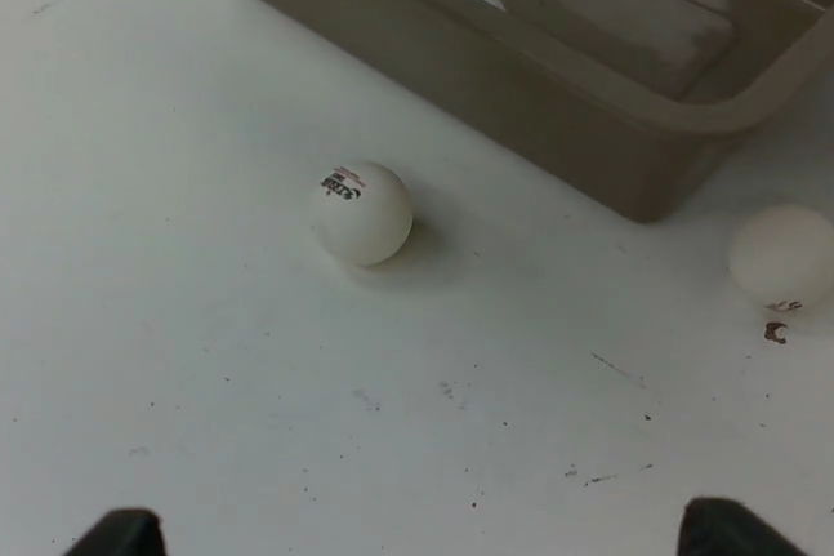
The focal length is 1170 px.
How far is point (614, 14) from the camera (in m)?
0.55
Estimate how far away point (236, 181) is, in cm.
48.9
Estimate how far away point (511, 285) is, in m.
0.46
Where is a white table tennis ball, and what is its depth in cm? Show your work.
Pixel: (364, 200)
Opposite edges: (356, 165), (370, 264)
Apparent span = √((370 - 356)² + (264 - 165)²) = 100 px
Real span ≈ 3.8 cm
Distance from the camera = focal length × real span / apparent span = 1170 × 3.8 / 100 = 44.5 cm
